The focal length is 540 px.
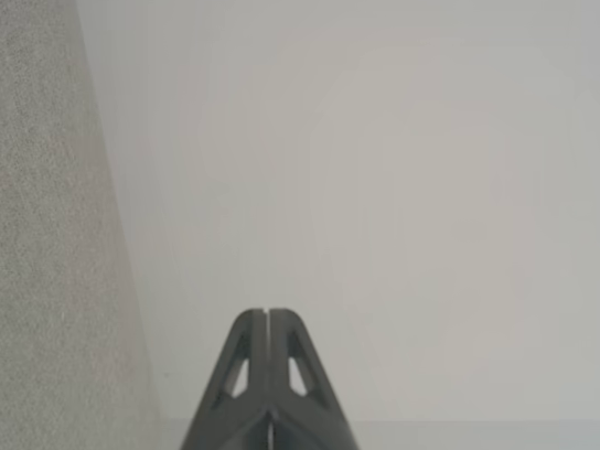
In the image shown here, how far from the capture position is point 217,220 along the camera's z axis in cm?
64.6

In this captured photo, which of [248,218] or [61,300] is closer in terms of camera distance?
[61,300]

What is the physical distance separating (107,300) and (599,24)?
1.564ft

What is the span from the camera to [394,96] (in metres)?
0.552

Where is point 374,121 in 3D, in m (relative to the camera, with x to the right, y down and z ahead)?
(0.076, -0.107, 0.567)

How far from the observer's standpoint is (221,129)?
585 millimetres

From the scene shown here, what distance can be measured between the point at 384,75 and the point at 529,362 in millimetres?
430

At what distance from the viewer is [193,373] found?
790 millimetres

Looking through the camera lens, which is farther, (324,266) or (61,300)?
(324,266)

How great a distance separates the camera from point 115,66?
1.827 ft

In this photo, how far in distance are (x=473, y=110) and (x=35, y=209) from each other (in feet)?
1.415

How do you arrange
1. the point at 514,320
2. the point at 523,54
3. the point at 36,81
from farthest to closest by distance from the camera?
the point at 514,320
the point at 523,54
the point at 36,81

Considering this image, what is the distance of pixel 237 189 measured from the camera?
0.621 meters

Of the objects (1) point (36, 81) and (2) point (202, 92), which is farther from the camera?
(2) point (202, 92)

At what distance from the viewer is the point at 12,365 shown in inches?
9.40

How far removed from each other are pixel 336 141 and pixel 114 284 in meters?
0.289

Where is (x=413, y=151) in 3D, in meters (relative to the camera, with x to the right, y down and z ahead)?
(0.118, -0.078, 0.580)

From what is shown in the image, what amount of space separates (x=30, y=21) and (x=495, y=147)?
1.476ft

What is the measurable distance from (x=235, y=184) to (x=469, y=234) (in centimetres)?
27.2

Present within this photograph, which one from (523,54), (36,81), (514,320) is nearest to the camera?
(36,81)

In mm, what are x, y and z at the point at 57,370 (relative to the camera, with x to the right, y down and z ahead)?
(-130, 78, 283)

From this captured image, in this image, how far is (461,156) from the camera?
579 mm

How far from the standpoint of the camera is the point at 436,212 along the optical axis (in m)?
0.615
